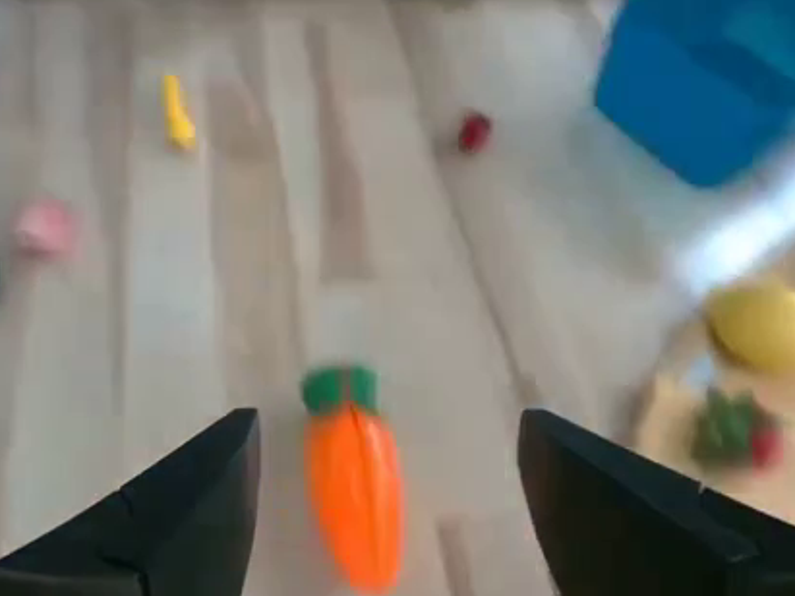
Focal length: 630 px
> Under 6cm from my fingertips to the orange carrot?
No
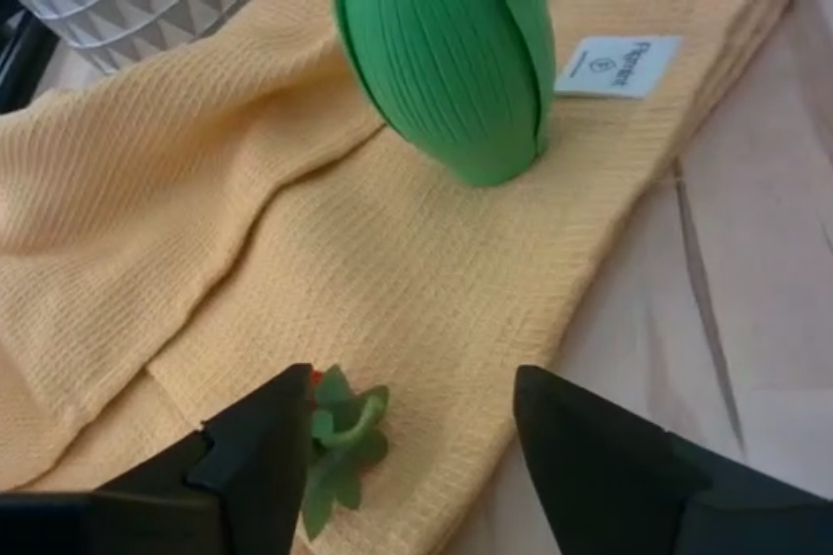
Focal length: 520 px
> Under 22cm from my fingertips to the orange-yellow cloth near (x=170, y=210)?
Yes
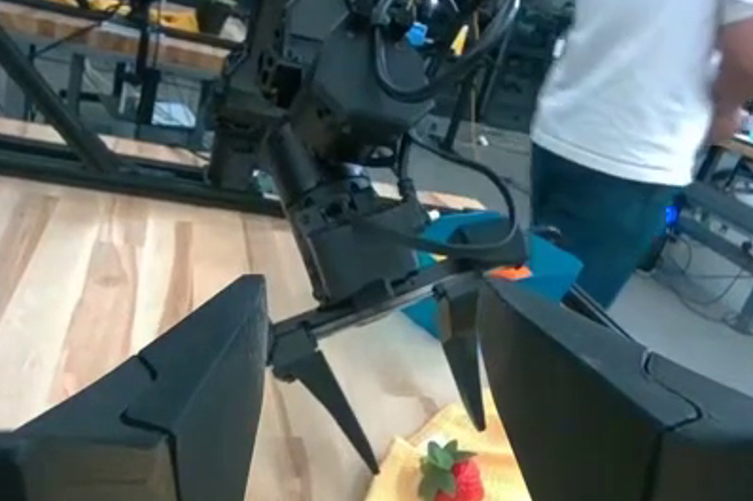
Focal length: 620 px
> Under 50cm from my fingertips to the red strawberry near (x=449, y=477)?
Yes
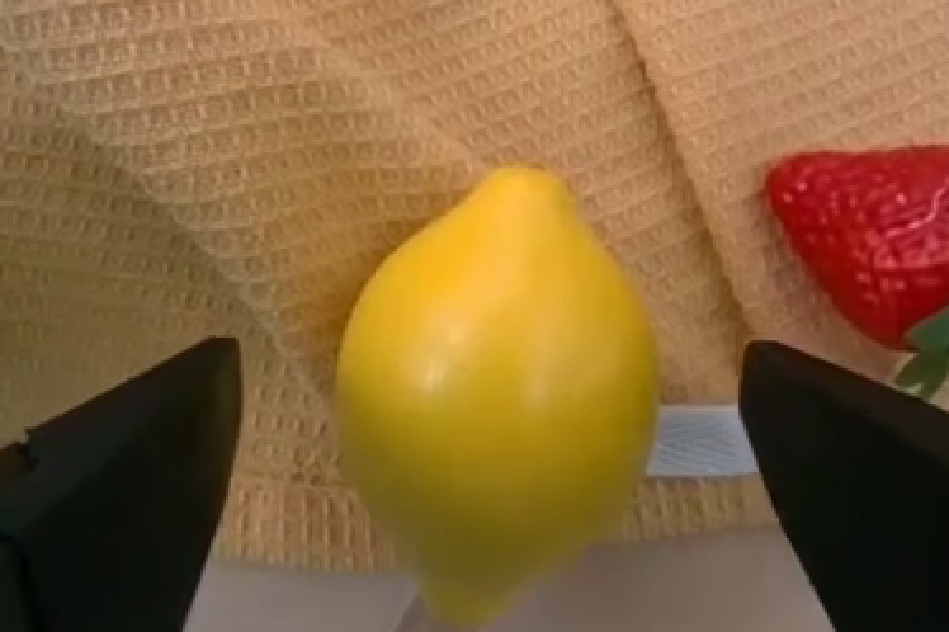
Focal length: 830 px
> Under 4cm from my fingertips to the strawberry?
No
